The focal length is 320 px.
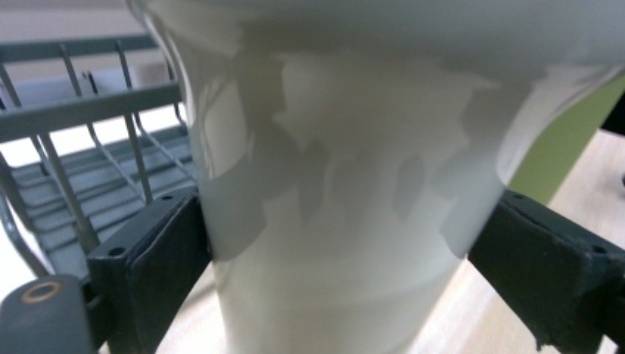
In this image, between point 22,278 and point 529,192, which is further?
point 529,192

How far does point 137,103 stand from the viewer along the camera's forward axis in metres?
0.12

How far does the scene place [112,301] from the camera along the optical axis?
61 millimetres

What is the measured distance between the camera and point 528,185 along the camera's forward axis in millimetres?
201

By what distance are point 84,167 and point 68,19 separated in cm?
148.4

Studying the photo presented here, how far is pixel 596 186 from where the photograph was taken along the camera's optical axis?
0.29m

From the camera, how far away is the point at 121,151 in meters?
0.19

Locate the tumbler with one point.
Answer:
(339, 185)

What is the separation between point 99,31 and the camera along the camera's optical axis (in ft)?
4.40

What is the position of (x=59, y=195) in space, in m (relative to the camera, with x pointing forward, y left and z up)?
(0.158, 0.126, -0.009)

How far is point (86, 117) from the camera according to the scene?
0.11m

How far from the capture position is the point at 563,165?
19.3cm

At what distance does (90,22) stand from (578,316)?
1708 mm

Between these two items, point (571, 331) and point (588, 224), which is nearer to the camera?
point (571, 331)

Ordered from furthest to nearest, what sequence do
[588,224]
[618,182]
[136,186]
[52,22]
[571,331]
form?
[52,22]
[618,182]
[588,224]
[136,186]
[571,331]

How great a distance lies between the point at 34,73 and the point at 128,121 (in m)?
1.54

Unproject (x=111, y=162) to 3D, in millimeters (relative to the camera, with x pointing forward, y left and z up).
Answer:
(182, 115, 8)
